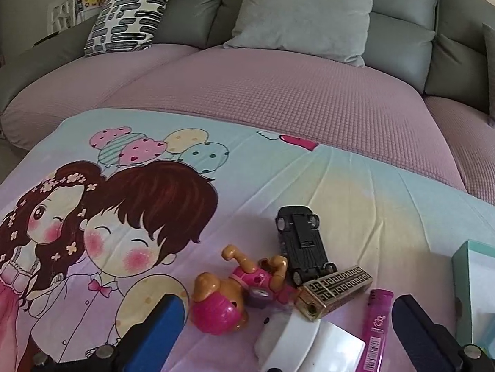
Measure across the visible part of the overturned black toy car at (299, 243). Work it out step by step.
Physical span ≈ 3.5 cm
Edge pixels: (280, 250), (320, 236)
Span in pixels = sqrt((320 - 280)^2 + (250 - 236)^2) = 42 px
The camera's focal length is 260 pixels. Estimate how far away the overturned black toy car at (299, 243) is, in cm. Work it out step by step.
Depth = focal length * physical span / span in pixels = 260 * 3.5 / 42 = 21.7 cm
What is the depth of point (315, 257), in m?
0.201
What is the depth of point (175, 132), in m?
0.315
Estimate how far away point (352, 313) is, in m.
0.194
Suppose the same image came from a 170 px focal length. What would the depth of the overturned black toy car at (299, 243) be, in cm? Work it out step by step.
Depth = focal length * physical span / span in pixels = 170 * 3.5 / 42 = 14.2 cm
